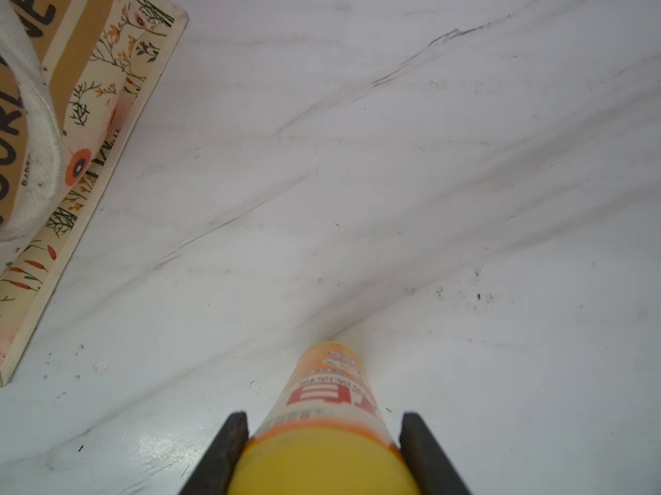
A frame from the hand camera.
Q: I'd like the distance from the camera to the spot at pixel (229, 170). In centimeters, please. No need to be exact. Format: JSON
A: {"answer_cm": 30}
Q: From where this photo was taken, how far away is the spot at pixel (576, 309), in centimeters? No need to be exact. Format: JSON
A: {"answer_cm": 28}
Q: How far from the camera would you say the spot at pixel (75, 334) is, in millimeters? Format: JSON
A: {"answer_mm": 289}
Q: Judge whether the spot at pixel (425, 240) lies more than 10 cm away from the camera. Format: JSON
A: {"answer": true}
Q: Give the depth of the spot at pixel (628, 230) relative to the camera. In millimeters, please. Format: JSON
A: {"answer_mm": 284}
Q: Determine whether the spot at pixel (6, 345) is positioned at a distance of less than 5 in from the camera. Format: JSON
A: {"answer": false}
